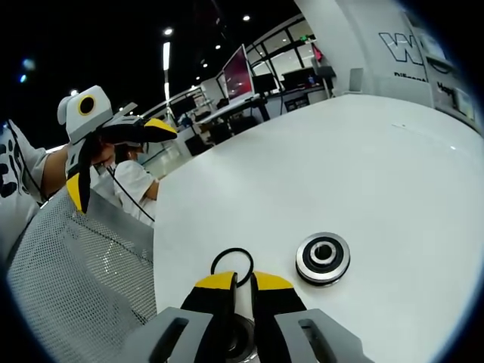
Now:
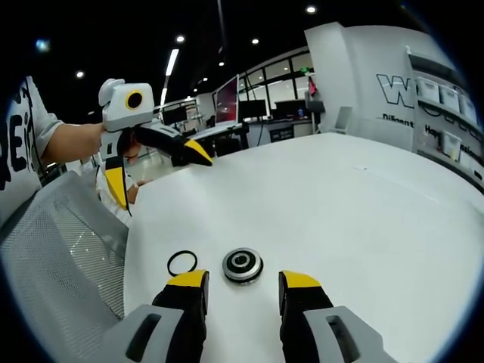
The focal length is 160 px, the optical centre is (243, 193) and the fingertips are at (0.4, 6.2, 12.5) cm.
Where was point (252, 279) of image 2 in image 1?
[337, 278]
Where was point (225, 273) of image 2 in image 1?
[301, 273]
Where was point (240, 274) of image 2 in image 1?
[324, 273]
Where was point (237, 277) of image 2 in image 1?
[319, 278]
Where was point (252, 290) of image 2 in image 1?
[335, 292]
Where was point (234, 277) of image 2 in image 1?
[314, 278]
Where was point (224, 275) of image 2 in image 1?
[299, 276]
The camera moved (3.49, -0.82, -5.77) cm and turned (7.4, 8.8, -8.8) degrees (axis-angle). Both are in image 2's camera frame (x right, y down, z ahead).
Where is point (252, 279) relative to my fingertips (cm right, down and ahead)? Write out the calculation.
In image 1: (337, 278)
Lens distortion: too large to triangulate
Estimated depth ≈ 14.5 cm
Right of the camera ≈ 0.9 cm
Down from the camera ≈ 8.7 cm
Offset = (right, down, depth) − fingertips = (0.9, 8.7, 14.5) − (0.4, 6.2, 12.5) = (0.5, 2.5, 2.0) cm
Between the fingers? no
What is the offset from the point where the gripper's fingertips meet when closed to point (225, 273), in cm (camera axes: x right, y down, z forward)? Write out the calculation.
In image 1: (301, 273)
Lens distortion: too large to triangulate
Estimated depth ≈ 14.9 cm
Right of the camera ≈ -1.9 cm
Down from the camera ≈ 8.2 cm
Offset = (right, down, depth) − fingertips = (-1.9, 8.2, 14.9) − (0.4, 6.2, 12.5) = (-2.3, 2.0, 2.4) cm
Between the fingers? no
